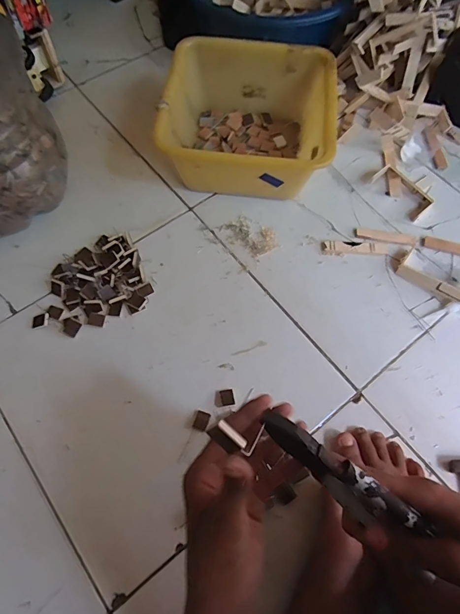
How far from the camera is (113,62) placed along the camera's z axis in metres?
0.816

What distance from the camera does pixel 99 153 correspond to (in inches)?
27.88

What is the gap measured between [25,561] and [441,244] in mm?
728

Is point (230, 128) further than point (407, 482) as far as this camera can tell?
Yes

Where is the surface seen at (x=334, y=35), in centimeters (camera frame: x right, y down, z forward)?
(21.3, -55.6, 79.7)

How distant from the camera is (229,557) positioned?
0.922 feet

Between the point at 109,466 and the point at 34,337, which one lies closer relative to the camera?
the point at 109,466

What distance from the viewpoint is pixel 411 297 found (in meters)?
0.601

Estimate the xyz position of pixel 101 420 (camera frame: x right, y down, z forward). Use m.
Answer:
(-0.171, 0.150, 0.516)

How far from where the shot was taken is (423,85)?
28.68 inches

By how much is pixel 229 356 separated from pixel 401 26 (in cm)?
62.9

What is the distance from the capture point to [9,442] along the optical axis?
1.634 feet

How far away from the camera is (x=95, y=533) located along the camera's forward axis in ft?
1.522

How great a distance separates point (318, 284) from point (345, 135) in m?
0.308

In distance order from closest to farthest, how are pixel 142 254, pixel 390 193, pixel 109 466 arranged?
1. pixel 109 466
2. pixel 142 254
3. pixel 390 193

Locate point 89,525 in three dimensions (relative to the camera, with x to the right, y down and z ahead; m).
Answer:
(-0.169, 0.262, 0.467)

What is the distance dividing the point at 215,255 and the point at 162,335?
0.515ft

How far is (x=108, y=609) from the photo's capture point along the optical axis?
0.431 meters

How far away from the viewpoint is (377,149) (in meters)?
0.702

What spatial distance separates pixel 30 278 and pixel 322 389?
1.527 feet

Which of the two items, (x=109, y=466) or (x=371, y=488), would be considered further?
(x=109, y=466)

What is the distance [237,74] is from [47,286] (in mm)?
499

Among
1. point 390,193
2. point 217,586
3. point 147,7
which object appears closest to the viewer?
point 217,586
